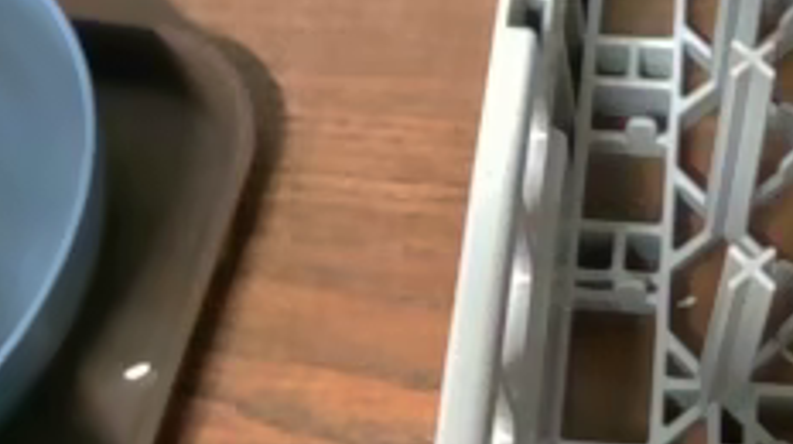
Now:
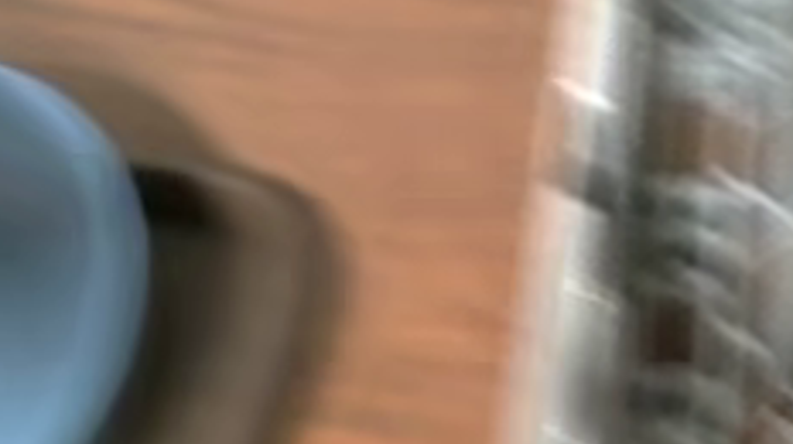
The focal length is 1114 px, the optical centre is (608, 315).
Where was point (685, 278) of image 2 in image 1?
[630, 126]
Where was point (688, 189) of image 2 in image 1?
[627, 38]
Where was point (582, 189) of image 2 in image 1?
[518, 16]
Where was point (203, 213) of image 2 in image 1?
[149, 70]
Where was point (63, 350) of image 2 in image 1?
out of view
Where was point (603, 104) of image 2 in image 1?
out of view
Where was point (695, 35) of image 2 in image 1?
out of view
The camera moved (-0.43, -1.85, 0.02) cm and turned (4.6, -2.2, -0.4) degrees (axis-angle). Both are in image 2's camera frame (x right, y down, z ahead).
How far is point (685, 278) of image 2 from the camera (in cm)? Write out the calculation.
In image 1: (630, 126)
Lens distortion: small
With the camera's turn undone = (630, 126) rotated by (-4.6, 2.2, 0.4) degrees = (673, 217)
Parallax in y = 217 - 278 = -61 px
Pixels from centre = 217 - 315 = -98 px
Depth = (focal length * move down - pixels from centre * move ahead) / parallax = (1114 * (-1.85) - (-98) * 0.02) / (-61) = (-2060.9 - (-1.96)) / (-61) = -2058.94 / (-61) = 33.8 cm
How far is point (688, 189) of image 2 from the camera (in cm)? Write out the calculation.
In image 1: (627, 38)
Lens distortion: small
With the camera's turn undone = (627, 38) rotated by (-4.6, 2.2, 0.4) degrees = (671, 131)
Parallax in y = 131 - 189 = -58 px
Pixels from centre = 131 - 315 = -184 px
Depth = (focal length * move down - pixels from centre * move ahead) / parallax = (1114 * (-1.85) - (-184) * 0.02) / (-58) = (-2060.9 - (-3.68)) / (-58) = -2057.22 / (-58) = 35.5 cm
